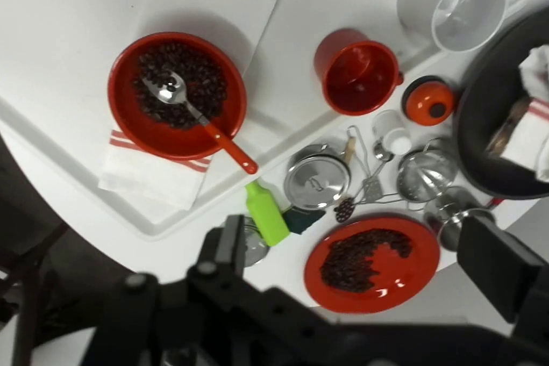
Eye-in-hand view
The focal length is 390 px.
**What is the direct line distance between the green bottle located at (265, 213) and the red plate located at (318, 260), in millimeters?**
approximately 152mm

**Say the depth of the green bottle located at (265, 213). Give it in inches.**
approximately 22.8in

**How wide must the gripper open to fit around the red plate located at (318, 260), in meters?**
approximately 0.238m

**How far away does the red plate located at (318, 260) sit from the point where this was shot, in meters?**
approximately 0.669m

